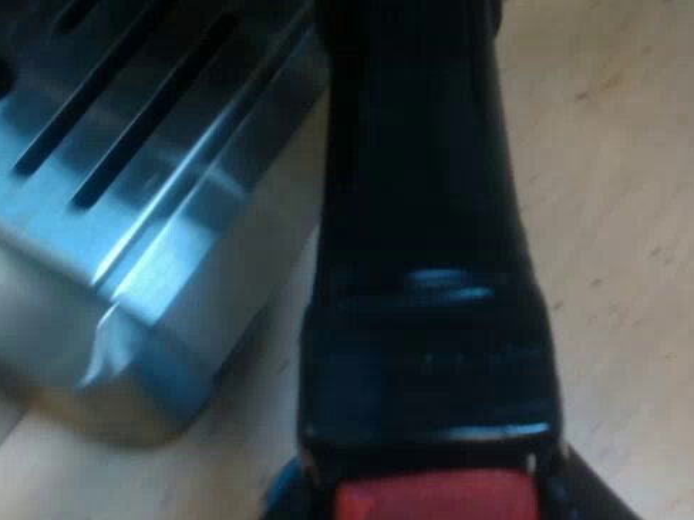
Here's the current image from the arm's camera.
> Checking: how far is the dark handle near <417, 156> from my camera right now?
102 mm
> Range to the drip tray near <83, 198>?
197 mm
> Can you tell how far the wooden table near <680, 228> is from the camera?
261 mm
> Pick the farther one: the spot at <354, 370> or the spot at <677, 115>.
the spot at <677, 115>
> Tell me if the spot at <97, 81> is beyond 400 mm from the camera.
no
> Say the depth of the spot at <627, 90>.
279 mm
